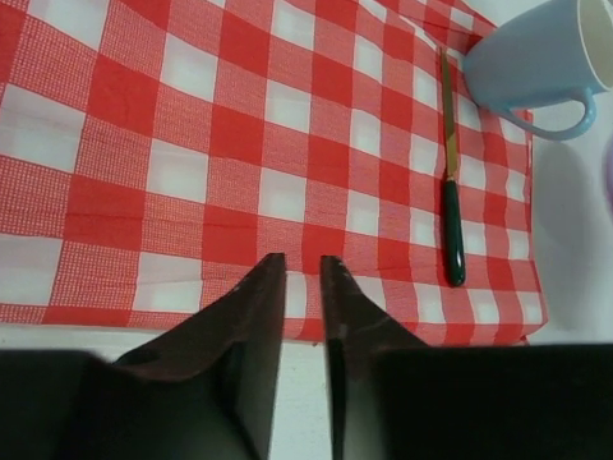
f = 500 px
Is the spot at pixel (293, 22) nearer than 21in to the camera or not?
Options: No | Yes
Yes
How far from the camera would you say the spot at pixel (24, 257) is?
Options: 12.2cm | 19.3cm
19.3cm
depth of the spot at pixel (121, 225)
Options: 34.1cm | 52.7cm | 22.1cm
22.1cm
